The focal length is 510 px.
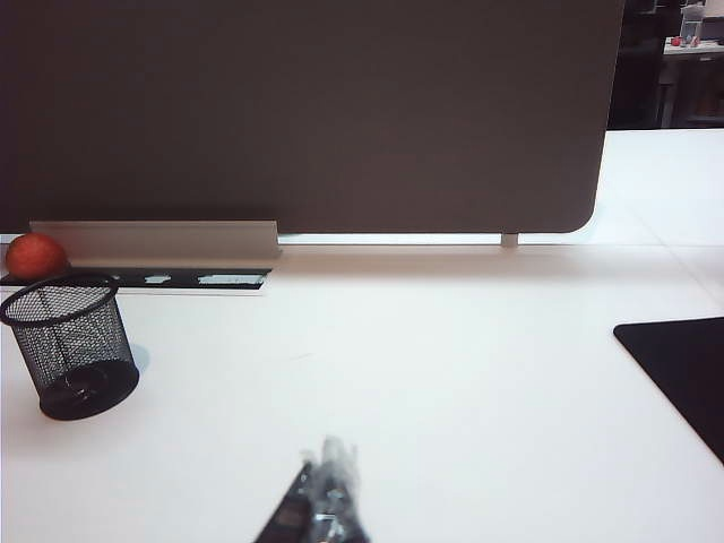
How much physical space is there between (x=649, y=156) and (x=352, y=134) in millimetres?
759

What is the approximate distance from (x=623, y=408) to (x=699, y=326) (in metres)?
0.167

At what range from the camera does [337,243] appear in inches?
29.92

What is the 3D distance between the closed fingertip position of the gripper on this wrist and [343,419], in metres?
0.342

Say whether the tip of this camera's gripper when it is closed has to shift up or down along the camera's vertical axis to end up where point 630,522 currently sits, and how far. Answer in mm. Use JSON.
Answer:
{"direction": "down", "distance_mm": 124}

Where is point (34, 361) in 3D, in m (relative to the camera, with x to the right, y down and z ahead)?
(-0.273, 0.075, 0.422)

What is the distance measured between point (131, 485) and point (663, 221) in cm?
77.1

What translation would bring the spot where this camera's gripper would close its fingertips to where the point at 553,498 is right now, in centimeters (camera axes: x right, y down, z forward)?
(13.4, 11.7, 25.2)

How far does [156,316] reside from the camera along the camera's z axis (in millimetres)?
595

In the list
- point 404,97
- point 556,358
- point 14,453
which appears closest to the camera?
point 14,453

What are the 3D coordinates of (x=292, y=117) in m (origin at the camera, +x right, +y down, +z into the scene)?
(-0.097, -0.195, 0.657)

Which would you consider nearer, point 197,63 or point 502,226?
point 197,63

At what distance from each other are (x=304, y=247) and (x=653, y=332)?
45.9cm

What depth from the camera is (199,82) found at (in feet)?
2.130

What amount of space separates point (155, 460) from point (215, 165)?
1.388ft

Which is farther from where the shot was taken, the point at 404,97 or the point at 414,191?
the point at 414,191

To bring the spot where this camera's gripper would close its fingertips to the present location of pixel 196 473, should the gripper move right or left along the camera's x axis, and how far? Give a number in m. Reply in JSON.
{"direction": "left", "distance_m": 0.119}

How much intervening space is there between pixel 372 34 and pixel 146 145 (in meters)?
0.338

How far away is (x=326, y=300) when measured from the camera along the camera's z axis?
0.608 meters

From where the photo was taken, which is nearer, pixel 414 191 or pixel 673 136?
pixel 414 191

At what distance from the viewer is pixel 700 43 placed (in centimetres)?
321.1

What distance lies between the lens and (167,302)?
2.051ft

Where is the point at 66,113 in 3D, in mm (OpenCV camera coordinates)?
(-404, -209, 691)

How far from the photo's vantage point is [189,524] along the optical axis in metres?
0.344

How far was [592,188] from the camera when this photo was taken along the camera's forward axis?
2.159 feet

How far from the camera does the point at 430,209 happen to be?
697 millimetres

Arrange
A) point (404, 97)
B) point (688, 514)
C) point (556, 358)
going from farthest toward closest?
point (404, 97) > point (556, 358) > point (688, 514)
